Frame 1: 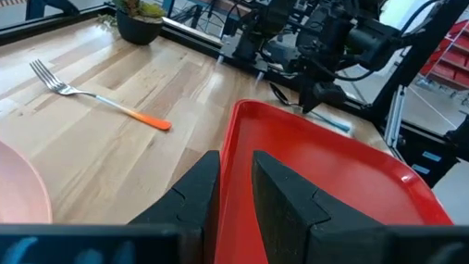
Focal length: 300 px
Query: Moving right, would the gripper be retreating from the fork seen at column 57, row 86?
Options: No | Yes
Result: Yes
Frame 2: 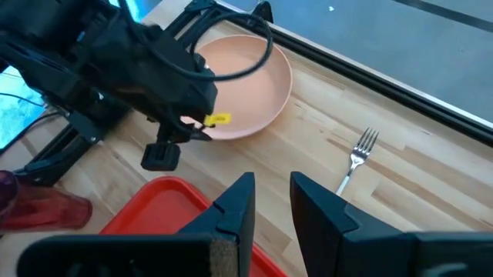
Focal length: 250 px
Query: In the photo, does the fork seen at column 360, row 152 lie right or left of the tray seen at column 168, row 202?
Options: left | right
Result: right
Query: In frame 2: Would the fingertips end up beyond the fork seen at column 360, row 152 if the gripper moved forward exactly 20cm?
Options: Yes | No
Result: No
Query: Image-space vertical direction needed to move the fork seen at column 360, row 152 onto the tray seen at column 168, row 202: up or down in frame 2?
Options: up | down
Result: down
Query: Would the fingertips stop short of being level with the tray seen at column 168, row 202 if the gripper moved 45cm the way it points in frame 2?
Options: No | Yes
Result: No
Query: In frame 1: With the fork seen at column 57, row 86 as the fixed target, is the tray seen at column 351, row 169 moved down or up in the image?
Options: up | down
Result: up
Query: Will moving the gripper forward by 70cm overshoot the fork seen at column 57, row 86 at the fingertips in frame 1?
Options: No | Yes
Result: Yes
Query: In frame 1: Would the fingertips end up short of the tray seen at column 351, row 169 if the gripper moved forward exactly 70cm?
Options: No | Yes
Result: No
